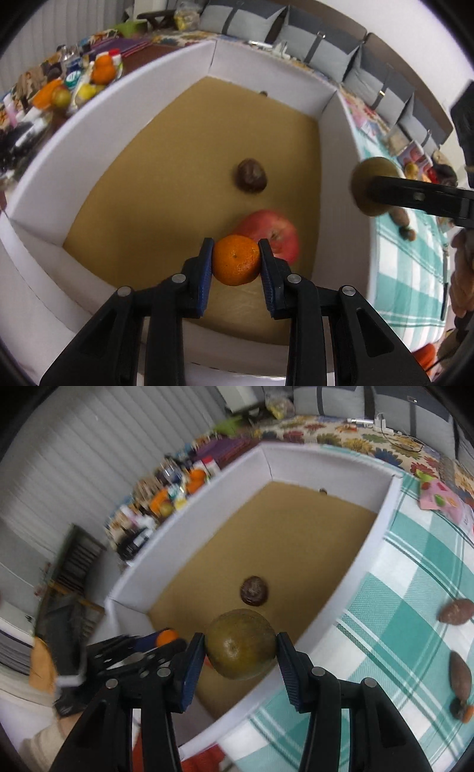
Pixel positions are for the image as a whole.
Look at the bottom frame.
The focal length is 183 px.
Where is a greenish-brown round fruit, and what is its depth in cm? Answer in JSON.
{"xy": [241, 643], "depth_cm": 10.3}
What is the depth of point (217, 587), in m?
0.321
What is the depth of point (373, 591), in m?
0.213
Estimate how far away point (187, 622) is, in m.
0.316
